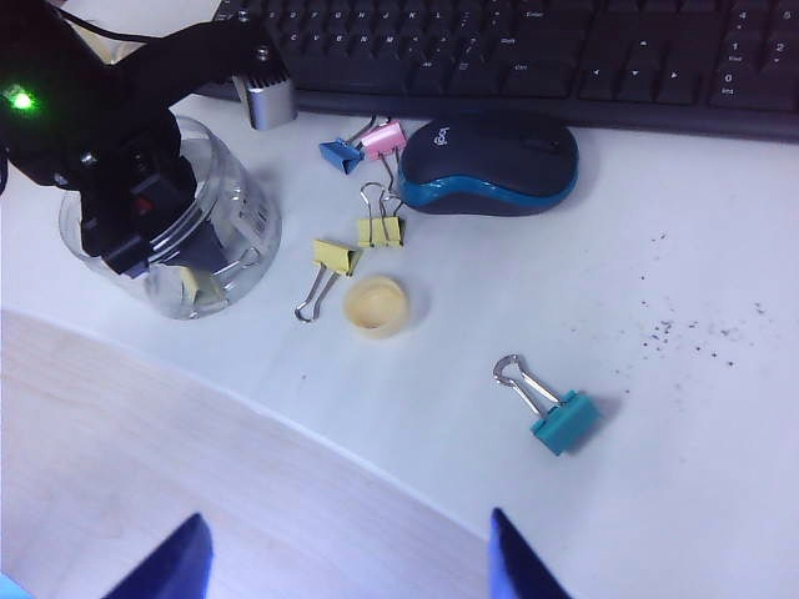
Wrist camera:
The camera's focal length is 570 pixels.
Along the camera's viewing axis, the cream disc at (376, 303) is 30.0 cm out.
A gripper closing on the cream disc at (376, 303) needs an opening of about 3.3 cm.
